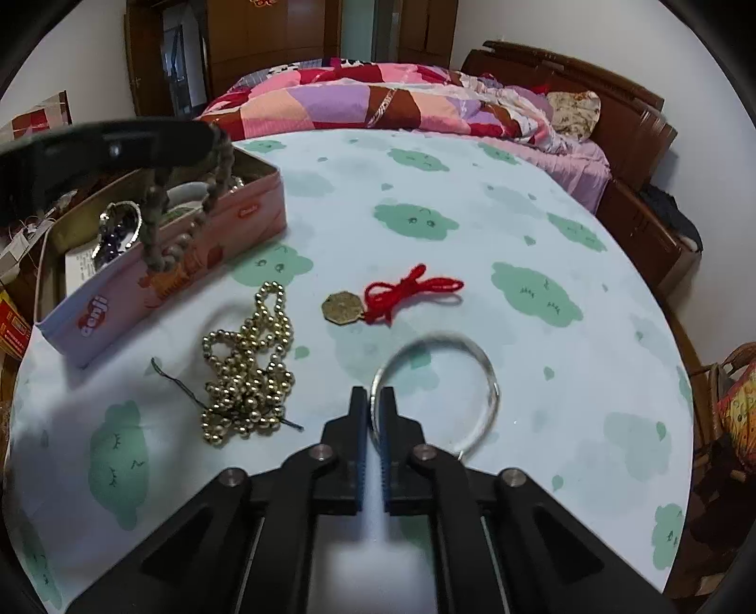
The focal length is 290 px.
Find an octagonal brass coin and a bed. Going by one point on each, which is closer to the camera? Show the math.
Octagonal brass coin: at (341, 308), depth: about 16.2 cm
Bed: at (402, 99), depth: about 75.2 cm
Depths: 16.2 < 75.2
Answer: octagonal brass coin
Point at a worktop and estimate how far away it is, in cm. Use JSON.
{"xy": [473, 189], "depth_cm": 24.9}
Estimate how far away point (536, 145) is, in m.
0.88
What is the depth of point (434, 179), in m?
0.26
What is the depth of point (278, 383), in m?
0.13
